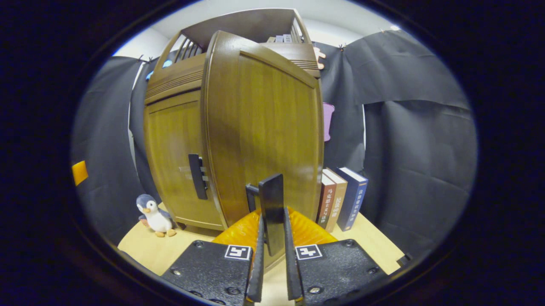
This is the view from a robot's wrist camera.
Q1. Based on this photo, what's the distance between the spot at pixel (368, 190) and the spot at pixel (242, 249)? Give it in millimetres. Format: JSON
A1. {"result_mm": 947}

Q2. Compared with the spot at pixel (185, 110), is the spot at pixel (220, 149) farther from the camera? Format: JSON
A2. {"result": false}

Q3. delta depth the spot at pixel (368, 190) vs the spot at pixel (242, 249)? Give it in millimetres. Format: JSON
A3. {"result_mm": 659}

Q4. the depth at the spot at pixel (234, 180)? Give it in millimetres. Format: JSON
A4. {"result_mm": 128}

